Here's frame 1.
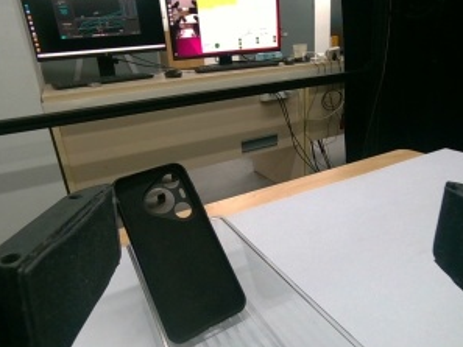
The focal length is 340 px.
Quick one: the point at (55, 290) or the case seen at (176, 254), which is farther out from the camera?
case seen at (176, 254)
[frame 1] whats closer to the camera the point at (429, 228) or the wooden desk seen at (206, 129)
point at (429, 228)
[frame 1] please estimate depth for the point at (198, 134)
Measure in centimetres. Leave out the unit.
158.4
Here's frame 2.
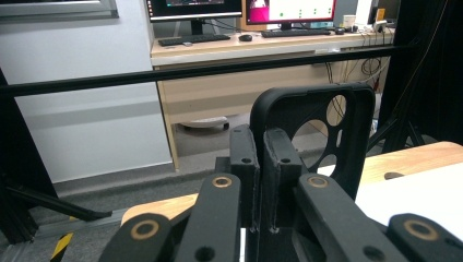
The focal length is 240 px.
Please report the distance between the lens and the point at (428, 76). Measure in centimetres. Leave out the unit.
125.4
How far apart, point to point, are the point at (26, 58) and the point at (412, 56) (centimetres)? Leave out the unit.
189.6
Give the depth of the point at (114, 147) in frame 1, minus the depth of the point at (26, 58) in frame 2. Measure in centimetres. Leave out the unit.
37.1
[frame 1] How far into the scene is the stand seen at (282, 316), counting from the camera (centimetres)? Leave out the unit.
31.4
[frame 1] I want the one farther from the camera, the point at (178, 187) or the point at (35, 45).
point at (35, 45)
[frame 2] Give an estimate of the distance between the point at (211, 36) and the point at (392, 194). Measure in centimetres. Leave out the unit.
137.8
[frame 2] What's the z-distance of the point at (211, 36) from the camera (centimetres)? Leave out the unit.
151.9
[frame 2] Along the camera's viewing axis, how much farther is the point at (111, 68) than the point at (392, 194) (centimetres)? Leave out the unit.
74.2
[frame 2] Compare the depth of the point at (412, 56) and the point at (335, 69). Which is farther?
point at (335, 69)
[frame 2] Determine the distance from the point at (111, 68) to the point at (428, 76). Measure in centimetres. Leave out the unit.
165.3
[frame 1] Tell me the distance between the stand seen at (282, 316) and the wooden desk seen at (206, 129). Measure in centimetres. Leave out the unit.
133.4
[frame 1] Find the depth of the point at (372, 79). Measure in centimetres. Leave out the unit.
152.0
